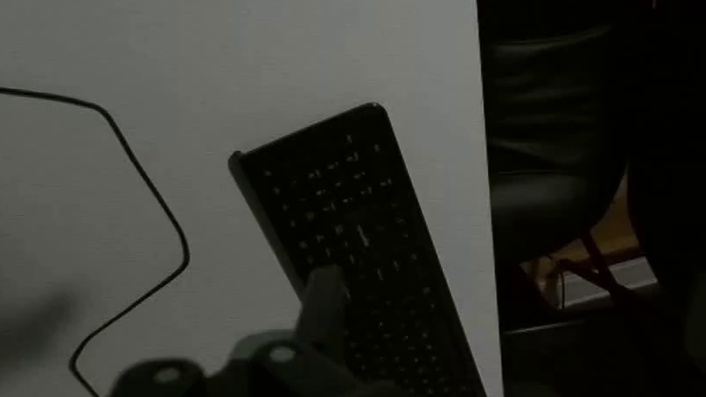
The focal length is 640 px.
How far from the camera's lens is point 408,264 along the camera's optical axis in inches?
25.60

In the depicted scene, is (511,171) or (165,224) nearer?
(165,224)

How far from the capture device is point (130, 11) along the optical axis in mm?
509

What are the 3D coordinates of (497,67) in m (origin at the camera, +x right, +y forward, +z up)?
(0.207, 0.910, 0.187)

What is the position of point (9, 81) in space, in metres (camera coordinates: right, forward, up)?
(-0.267, 0.521, 0.091)

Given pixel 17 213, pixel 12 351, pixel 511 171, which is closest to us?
pixel 17 213

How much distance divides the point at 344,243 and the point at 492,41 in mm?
425

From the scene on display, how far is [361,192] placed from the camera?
1.976ft

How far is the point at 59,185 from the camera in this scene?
56.8 centimetres

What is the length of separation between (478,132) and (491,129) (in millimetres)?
366

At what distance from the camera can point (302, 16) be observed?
0.53 meters

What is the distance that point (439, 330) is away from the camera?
0.70m

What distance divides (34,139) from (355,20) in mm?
282

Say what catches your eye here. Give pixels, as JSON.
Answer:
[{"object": "thin dark cable", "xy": [4, 90]}]

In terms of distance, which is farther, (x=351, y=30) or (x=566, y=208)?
(x=566, y=208)

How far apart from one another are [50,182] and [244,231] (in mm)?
169

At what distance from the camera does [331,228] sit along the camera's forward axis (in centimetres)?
61.4

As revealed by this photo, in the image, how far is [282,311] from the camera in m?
0.67
